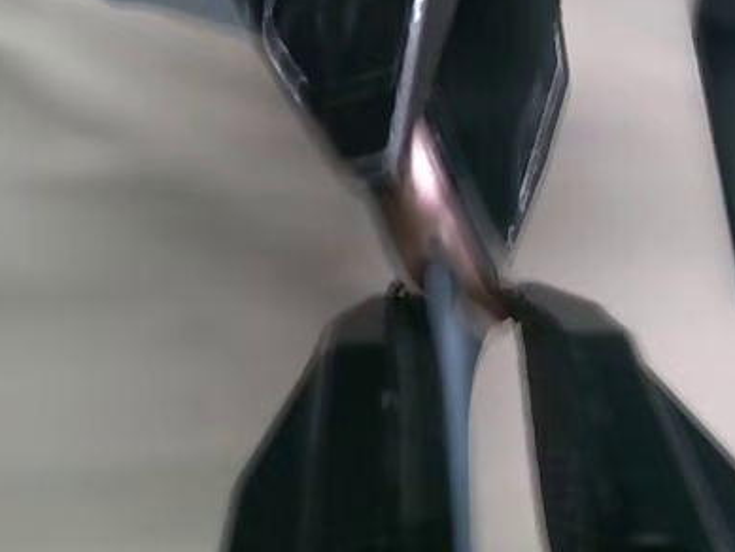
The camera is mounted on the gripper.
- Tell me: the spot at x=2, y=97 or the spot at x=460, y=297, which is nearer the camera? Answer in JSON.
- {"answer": "spot at x=460, y=297"}
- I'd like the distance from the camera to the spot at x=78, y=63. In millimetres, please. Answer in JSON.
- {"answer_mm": 149}
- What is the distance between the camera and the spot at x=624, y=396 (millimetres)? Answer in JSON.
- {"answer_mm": 72}
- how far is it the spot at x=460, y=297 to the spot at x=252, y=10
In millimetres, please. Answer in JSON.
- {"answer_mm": 39}
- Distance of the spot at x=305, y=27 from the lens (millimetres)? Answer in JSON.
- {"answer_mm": 75}
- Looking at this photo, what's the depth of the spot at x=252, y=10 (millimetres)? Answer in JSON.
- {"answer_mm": 80}
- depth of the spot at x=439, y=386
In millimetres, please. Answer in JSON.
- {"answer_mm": 76}
